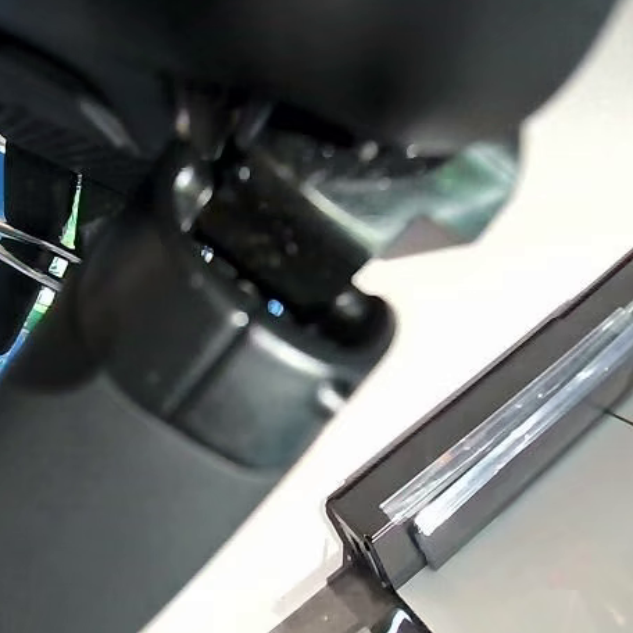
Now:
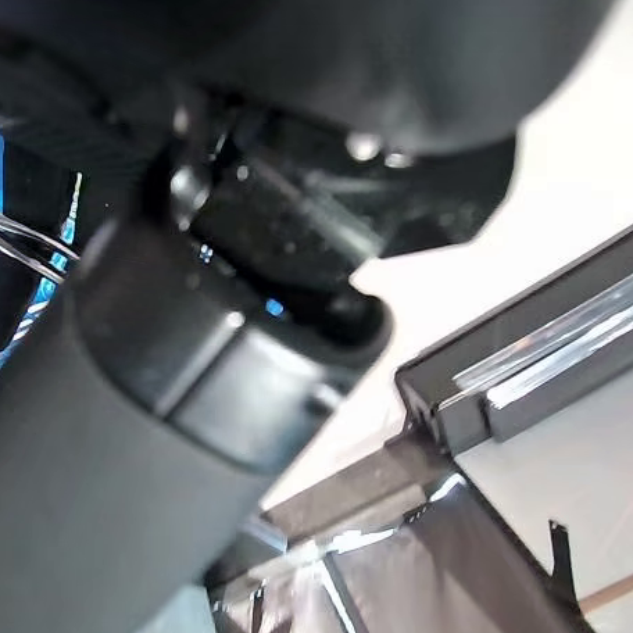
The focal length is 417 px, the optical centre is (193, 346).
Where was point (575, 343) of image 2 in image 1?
[479, 465]
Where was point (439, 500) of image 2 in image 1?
out of view
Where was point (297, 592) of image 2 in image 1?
out of view
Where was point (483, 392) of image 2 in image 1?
[411, 518]
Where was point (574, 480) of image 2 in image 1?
[510, 605]
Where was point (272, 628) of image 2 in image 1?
out of view
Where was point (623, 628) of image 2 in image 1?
out of view
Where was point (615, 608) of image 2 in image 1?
out of view
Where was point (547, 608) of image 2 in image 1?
out of view
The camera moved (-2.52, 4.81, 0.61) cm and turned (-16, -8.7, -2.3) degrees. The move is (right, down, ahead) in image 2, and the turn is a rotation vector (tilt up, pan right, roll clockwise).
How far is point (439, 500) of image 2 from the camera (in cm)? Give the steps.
Match in image 1: out of view, so can't triangulate
Depth ≈ 134.3 cm
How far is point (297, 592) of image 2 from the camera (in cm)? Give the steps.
Match in image 1: out of view, so can't triangulate
Depth ≈ 141.7 cm
